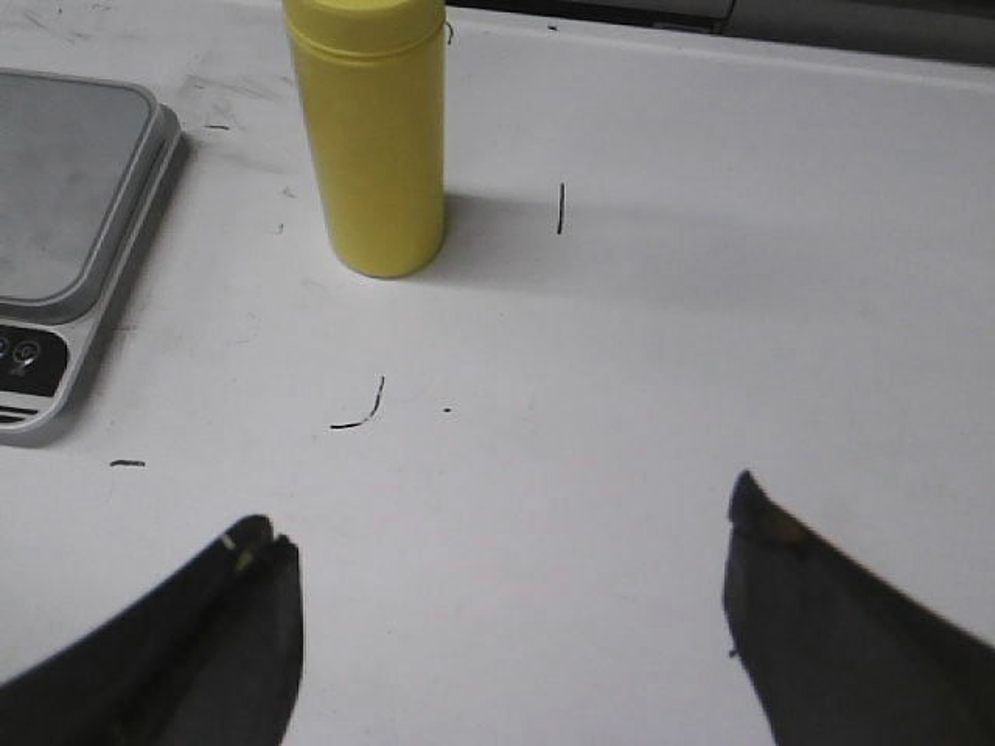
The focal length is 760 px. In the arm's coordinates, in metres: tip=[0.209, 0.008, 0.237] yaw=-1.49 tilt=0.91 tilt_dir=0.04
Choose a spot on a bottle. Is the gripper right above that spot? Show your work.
Bottle: pixel (367, 55)
Going straight down, the gripper lands at: (489, 730)
Offset right in the image ≈ -0.045 m
Offset up in the image ≈ 0.210 m
Image right, in the arm's axes = (cos(yaw), sin(yaw)) = (cos(-1.49), sin(-1.49)) = (0.081, -0.997)
Image up, in the arm's axes = (-sin(yaw), cos(yaw)) = (0.997, 0.081)
Move = offset right * image right + offset up * image up = -0.045 * (0.081, -0.997) + 0.210 * (0.997, 0.081) = (0.206, 0.062) m
Target = tip + move = (0.209, 0.008) + (0.206, 0.062) = (0.415, 0.070) m
Length of the move = sqrt(0.206^2 + 0.062^2) = 0.215 m
Lined up (within 0.02 m)? 0.215 >= 0.02, so no
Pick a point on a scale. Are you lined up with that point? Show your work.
Scale: pixel (87, 146)
Going straight down, the gripper lands at: (489, 730)
Offset right in the image ≈ -0.203 m
Offset up in the image ≈ 0.266 m
Image right, in the arm's axes = (cos(yaw), sin(yaw)) = (cos(-1.49), sin(-1.49)) = (0.081, -0.997)
Image up, in the arm's axes = (-sin(yaw), cos(yaw)) = (0.997, 0.081)
Move = offset right * image right + offset up * image up = -0.203 * (0.081, -0.997) + 0.266 * (0.997, 0.081) = (0.249, 0.224) m
Target = tip + move = (0.209, 0.008) + (0.249, 0.224) = (0.458, 0.232) m
Length of the move = sqrt(0.249^2 + 0.224^2) = 0.335 m
Lined up (within 0.02 m)? 0.335 >= 0.02, so no
